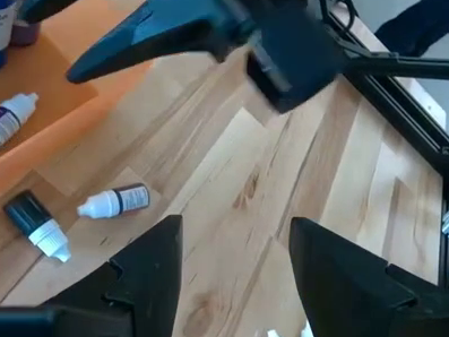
Query: If I add a logo on one half, which half makes it overlap the purple-capped bottle located at <24, 33>, left or right?
Result: left
Query: Facing the lens head-on, would the purple-capped bottle located at <24, 33> be off to your left or right?
Result: right
Query: Does the white cap located at <22, 104> come after or before the image centre in a right-to-left scan?
Result: after
